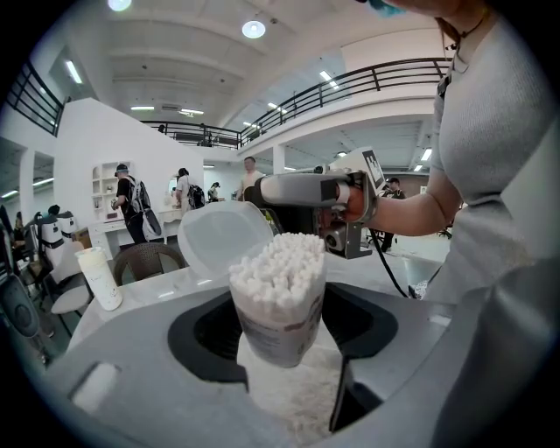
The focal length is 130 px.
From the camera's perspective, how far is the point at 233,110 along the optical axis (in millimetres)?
5101

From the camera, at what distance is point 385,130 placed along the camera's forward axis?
96.39 inches

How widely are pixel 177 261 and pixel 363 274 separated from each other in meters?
1.251

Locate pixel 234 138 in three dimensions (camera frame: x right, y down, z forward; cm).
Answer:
(-202.6, -340.2, 486.6)

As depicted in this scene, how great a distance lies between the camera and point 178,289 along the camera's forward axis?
0.340 m

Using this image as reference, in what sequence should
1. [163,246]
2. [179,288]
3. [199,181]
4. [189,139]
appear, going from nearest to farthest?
1. [179,288]
2. [163,246]
3. [199,181]
4. [189,139]

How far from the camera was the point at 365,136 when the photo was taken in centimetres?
290.7

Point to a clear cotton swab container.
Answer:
[281,297]

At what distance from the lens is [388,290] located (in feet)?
1.043

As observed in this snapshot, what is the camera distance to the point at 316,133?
2589 mm

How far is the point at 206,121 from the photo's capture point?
5819mm

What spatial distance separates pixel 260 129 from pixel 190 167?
2886 millimetres

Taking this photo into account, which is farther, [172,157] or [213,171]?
[213,171]

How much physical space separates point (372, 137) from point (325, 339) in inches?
175.83

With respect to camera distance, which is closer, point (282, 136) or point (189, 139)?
point (282, 136)

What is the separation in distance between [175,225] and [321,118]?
4.028 m

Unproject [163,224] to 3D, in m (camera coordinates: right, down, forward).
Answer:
(-2.503, 0.103, 2.225)

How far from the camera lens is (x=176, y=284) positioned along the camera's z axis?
35.9 centimetres
